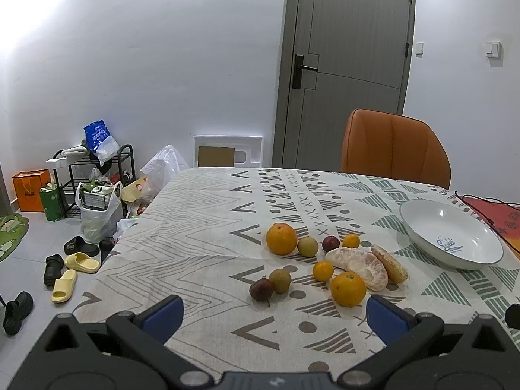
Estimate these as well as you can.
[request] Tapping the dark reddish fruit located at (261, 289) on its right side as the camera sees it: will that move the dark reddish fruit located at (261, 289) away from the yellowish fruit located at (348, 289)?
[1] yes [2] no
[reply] 1
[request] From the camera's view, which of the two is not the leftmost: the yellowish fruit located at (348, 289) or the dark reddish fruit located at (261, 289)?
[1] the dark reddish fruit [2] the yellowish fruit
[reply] 2
